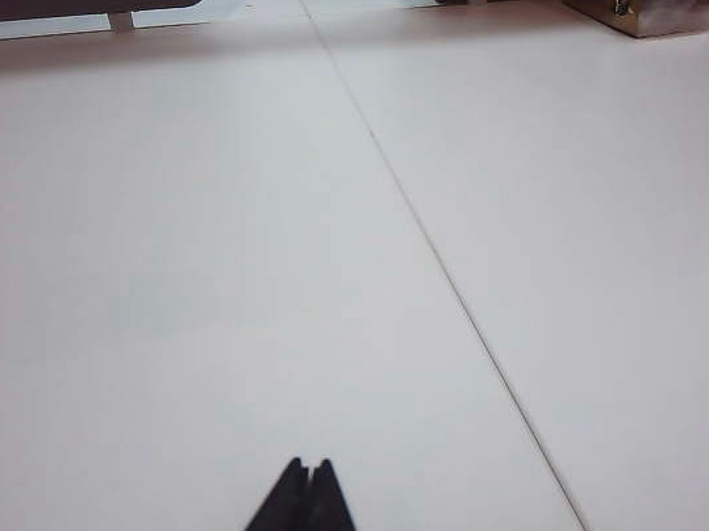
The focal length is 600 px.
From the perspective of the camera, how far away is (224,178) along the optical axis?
40.3 centimetres

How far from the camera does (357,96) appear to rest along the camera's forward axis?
19.78 inches

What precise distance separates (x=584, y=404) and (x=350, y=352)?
0.341ft

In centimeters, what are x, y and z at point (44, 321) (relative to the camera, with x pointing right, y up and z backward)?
(-15.2, -2.7, -29.9)

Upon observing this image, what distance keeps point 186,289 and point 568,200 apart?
237 mm

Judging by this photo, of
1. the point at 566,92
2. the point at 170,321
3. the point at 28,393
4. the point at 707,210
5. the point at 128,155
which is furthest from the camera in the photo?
the point at 566,92

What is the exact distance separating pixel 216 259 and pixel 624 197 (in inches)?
10.02

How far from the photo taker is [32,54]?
1.924 ft

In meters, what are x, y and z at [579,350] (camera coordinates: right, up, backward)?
(0.104, -0.039, -0.276)

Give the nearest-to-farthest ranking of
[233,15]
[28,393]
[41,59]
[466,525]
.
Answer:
[466,525] → [28,393] → [41,59] → [233,15]

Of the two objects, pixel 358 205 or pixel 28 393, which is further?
pixel 358 205

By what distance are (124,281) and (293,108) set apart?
8.95 inches

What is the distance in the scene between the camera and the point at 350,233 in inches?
13.85

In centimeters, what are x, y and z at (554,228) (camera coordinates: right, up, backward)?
(11.9, 2.2, -35.2)

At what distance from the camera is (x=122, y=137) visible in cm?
44.9

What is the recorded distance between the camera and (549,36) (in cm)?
61.3

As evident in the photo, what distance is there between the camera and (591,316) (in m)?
0.293

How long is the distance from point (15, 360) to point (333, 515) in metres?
0.246

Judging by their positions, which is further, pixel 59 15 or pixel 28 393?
pixel 59 15

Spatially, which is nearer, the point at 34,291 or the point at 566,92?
the point at 34,291

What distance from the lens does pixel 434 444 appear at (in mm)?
239

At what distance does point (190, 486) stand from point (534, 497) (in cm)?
12.8

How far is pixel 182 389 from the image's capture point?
0.865ft
